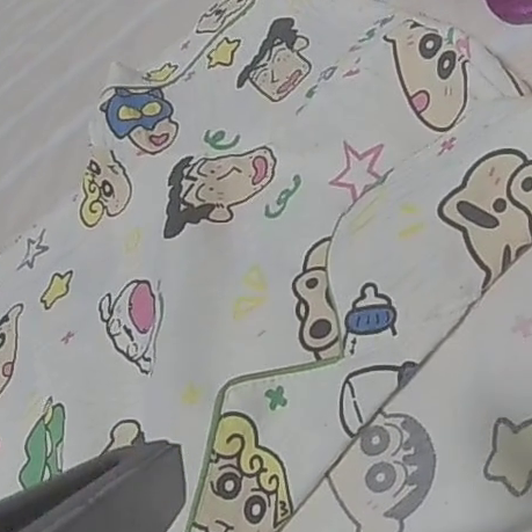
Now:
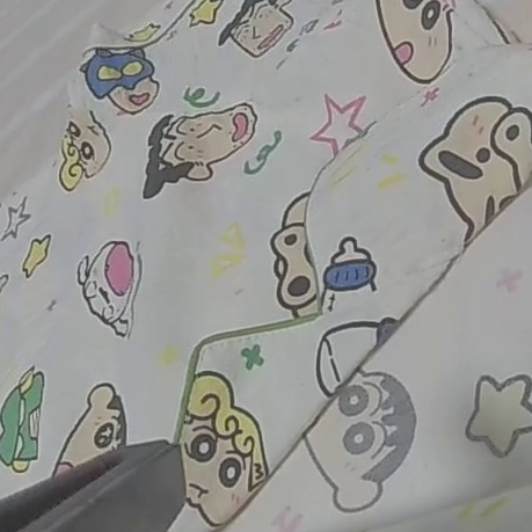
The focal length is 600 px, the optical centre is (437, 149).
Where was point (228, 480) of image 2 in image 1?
[254, 517]
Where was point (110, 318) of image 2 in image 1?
[134, 355]
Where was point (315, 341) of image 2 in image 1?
[338, 383]
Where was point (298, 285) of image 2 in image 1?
[320, 328]
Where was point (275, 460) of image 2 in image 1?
[299, 498]
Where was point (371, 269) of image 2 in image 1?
[391, 314]
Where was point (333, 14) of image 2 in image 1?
[351, 61]
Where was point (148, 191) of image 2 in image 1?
[170, 231]
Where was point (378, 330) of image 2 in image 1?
[399, 374]
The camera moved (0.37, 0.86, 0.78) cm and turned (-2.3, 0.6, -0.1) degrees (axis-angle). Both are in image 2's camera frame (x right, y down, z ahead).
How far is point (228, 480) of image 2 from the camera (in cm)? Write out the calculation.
Match in image 1: (254, 517)
Lens distortion: too large to triangulate
Depth: about 17.0 cm
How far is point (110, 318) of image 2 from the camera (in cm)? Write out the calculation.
Match in image 1: (134, 355)
Lens distortion: too large to triangulate
Depth: about 22.6 cm
